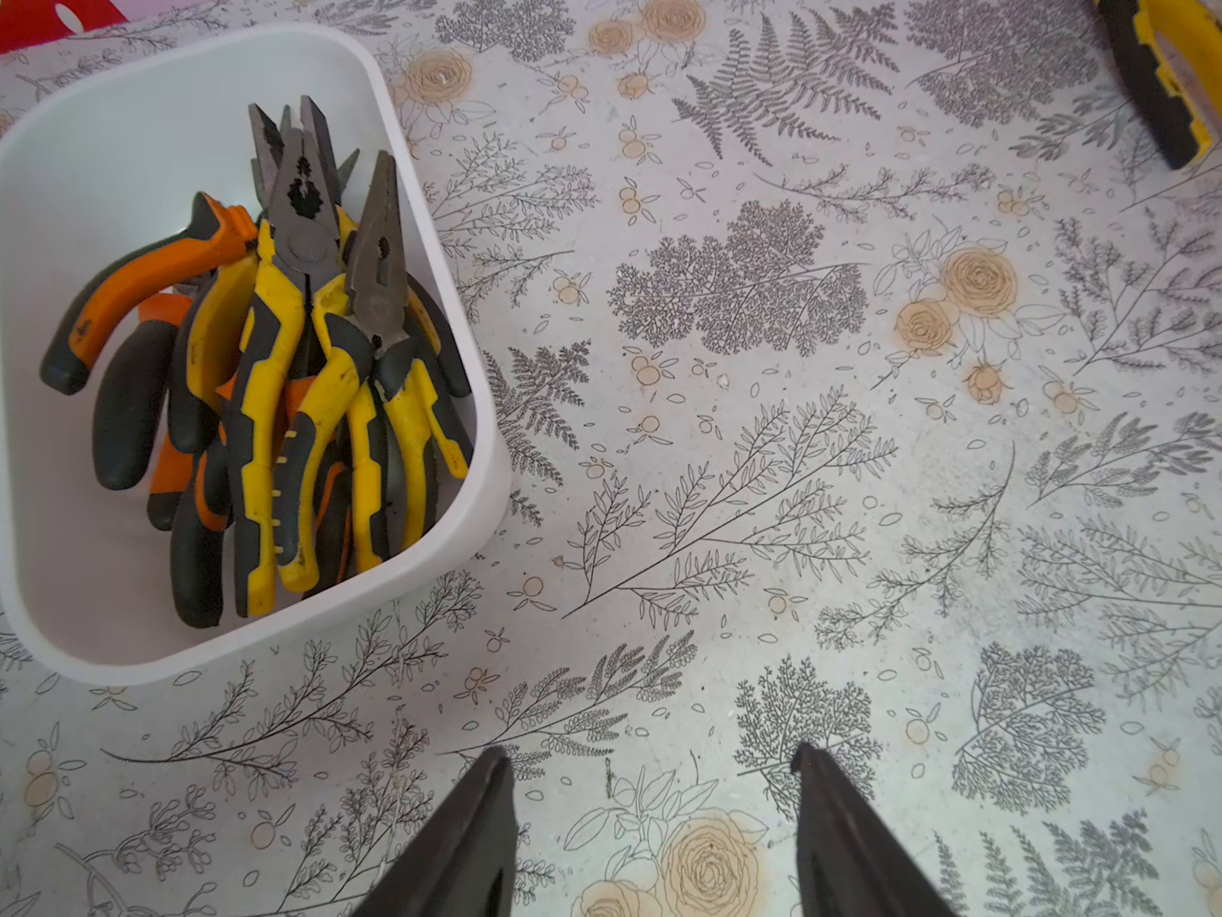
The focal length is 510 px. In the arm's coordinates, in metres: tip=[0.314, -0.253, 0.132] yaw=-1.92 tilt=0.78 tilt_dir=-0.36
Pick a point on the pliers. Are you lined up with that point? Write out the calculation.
Pliers: at (1217, 74)
Spot straight below the gripper: (667, 707)
Gap right in the picture ≈ 0.301 m
Gap up in the picture ≈ 0.298 m
Picture right, in the arm's axes = (cos(yaw), sin(yaw)) = (cos(-1.92), sin(-1.92)) = (-0.342, -0.940)
Picture up, in the arm's axes = (-sin(yaw), cos(yaw)) = (0.940, -0.342)
Move = gap right · picture right + gap up · picture up = 0.301 · (-0.342, -0.940) + 0.298 · (0.940, -0.342) = (0.177, -0.385) m
New position = tip + move = (0.314, -0.253) + (0.177, -0.385) = (0.491, -0.638) m
Length of the move = √(0.177² + (-0.385)²) = 0.424 m
Lined up (within 0.02 m)? 0.424 ≥ 0.02, so no
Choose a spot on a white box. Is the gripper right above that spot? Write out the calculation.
White box: at (98, 170)
Spot straight below the gripper: (667, 707)
Gap right in the picture ≈ -0.247 m
Gap up in the picture ≈ 0.208 m
Picture right, in the arm's axes = (cos(yaw), sin(yaw)) = (cos(-1.92), sin(-1.92)) = (-0.342, -0.940)
Picture up, in the arm's axes = (-sin(yaw), cos(yaw)) = (0.940, -0.342)
Move = gap right · picture right + gap up · picture up = -0.247 · (-0.342, -0.940) + 0.208 · (0.940, -0.342) = (0.280, 0.161) m
New position = tip + move = (0.314, -0.253) + (0.280, 0.161) = (0.594, -0.092) m
Length of the move = √(0.280² + 0.161²) = 0.323 m
Lined up (within 0.02 m)? 0.323 ≥ 0.02, so no
